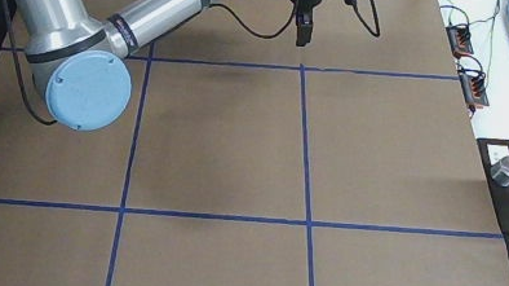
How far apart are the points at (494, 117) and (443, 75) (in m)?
0.202
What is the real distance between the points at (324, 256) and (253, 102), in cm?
38.9
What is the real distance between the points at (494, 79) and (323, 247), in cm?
75.3
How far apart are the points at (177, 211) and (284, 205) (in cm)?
23.1
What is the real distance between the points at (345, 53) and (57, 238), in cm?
83.1
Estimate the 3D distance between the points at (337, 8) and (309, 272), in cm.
73.0
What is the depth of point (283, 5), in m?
1.360
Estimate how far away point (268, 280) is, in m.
0.942
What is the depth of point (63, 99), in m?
0.634
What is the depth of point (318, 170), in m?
1.075
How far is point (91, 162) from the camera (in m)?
1.086
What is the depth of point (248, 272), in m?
0.951
